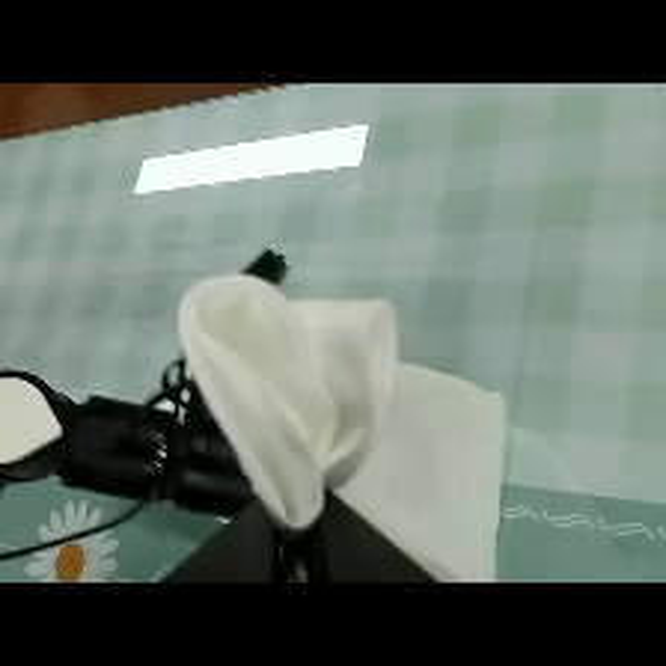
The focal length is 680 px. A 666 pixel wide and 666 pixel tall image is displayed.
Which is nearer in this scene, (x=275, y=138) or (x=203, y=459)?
(x=203, y=459)

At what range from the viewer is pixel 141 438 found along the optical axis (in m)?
0.455

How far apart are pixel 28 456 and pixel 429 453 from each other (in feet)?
0.892

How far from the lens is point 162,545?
588mm

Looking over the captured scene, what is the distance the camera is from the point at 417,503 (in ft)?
1.581

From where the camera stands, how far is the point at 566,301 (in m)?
0.476

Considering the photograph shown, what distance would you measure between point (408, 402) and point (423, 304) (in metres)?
0.081

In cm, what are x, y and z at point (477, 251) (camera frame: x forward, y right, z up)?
(52.2, 14.4, 9.1)

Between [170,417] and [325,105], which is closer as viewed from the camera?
[170,417]

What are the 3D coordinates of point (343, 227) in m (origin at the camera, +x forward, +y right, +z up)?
(0.591, 0.047, 0.124)

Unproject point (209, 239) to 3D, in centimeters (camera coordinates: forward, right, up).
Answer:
(66.4, -7.7, 12.8)

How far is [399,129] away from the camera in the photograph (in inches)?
23.23

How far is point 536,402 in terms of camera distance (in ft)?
1.534

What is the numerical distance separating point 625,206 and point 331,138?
0.875 ft

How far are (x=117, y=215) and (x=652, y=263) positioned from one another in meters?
0.527

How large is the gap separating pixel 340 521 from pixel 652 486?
334 mm

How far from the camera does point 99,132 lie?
0.802m

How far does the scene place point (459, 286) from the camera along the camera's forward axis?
0.521 meters

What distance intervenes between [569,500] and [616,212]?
202 mm

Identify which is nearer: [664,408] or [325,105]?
[664,408]

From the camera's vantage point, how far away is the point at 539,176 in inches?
20.16
